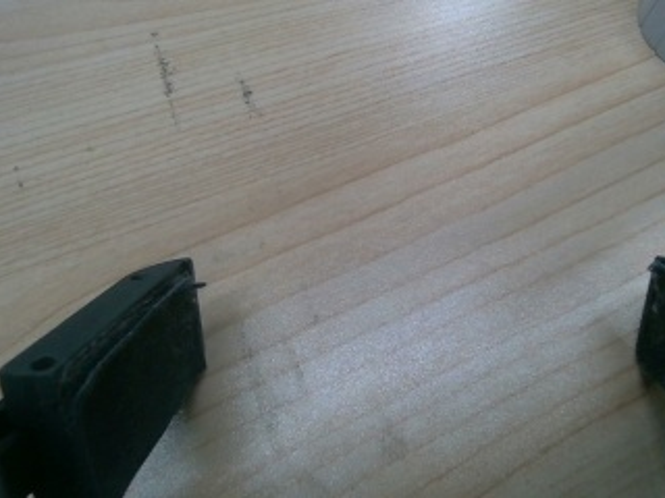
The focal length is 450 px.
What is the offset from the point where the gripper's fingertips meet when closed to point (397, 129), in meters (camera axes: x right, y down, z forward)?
(-0.001, -0.040, 0.010)

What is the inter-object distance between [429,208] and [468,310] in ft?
0.090

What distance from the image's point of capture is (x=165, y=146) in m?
0.126

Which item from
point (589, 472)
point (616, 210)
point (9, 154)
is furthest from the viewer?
point (9, 154)

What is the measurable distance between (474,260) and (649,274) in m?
0.040

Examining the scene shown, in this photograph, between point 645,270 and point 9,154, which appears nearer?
point 645,270

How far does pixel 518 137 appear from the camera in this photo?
11.8cm

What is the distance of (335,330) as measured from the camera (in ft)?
0.324

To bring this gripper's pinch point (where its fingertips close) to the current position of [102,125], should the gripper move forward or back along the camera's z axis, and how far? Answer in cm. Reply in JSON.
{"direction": "forward", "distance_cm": 2.0}

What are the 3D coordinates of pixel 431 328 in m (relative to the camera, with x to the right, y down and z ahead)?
(0.022, 0.017, 0.097)

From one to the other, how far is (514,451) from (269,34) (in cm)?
13.4

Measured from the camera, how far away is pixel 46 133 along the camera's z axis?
0.432 ft

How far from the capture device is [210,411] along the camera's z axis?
9.4 cm

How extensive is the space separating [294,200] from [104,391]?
0.065 m

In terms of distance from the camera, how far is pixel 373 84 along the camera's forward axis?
131 mm

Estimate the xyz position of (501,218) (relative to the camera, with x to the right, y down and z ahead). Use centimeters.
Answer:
(4.2, -0.7, 10.7)

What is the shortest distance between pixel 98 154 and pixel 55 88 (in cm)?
3.2

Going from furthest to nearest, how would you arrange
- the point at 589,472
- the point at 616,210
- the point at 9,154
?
1. the point at 9,154
2. the point at 616,210
3. the point at 589,472

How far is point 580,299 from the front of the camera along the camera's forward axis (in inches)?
3.80

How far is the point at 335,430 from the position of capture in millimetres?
90

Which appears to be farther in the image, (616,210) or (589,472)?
(616,210)

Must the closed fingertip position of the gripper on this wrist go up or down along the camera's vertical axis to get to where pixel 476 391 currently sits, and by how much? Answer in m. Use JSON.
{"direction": "down", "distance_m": 0.022}

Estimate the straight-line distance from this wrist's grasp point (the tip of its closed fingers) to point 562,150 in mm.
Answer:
54

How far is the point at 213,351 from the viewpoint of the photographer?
99 mm

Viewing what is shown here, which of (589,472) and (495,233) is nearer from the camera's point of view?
(589,472)

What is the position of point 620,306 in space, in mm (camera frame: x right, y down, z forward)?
(64, 13, 95)

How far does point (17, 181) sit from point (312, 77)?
0.084 m
